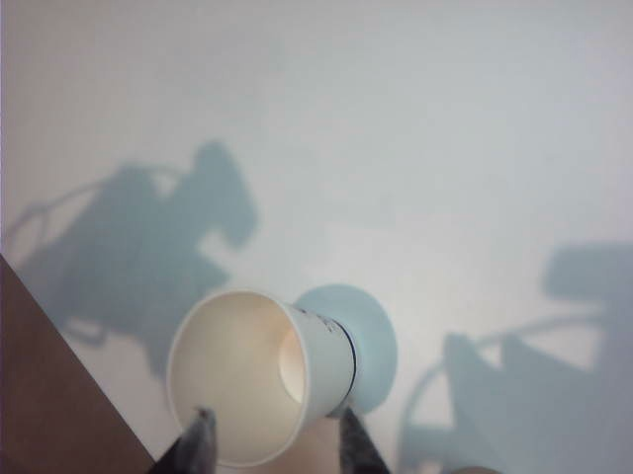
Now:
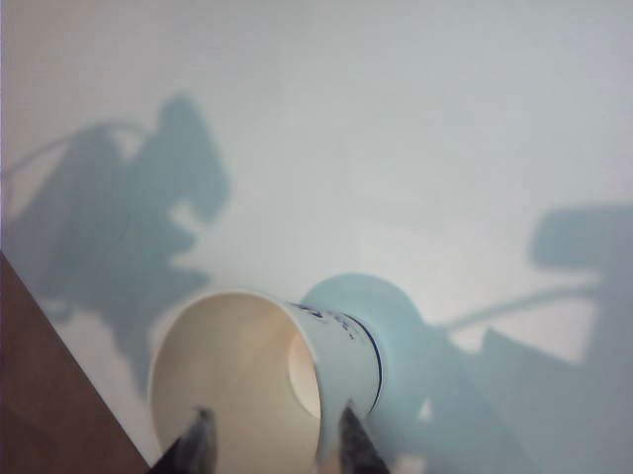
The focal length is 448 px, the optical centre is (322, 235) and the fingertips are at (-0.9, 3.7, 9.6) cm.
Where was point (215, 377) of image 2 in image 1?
[219, 367]
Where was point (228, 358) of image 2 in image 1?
[231, 352]
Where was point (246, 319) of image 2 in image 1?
[248, 317]
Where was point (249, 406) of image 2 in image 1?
[246, 392]
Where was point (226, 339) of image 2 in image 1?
[231, 334]
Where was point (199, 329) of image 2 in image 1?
[211, 323]
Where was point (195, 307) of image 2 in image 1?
[211, 303]
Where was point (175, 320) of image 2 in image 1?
[193, 314]
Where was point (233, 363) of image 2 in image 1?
[235, 356]
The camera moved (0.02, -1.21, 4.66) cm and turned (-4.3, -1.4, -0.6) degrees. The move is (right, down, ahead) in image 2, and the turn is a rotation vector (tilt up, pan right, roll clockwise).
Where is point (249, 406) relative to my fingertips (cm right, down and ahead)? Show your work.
In image 1: (246, 392)
Lens distortion: small
Corrected for the turn = (246, 392) rotated by (4.3, 1.4, 0.6) degrees = (257, 354)
Disparity in y = 354 - 406 = -52 px
Pixels from centre = 354 - 235 = 119 px
Depth = (focal length * move down - pixels from centre * move ahead) / disparity = (448 * (-1.21) - 119 * 4.66) / (-52) = (-542.08 - 554.54) / (-52) = -1096.62 / (-52) = 21.1 cm
Right of the camera = (x - centre x) * depth / focal length = (249 - 322) * 21.1 / 448 = -3.4 cm
Down from the camera = (y - centre y) * depth / focal length = (406 - 235) * 21.1 / 448 = 8.1 cm
Offset = (right, down, depth) - fingertips = (-3.4, 8.1, 21.1) - (-0.9, 3.7, 9.6) = (-2.5, 4.4, 11.5) cm
Is that point where the fingertips would close? no
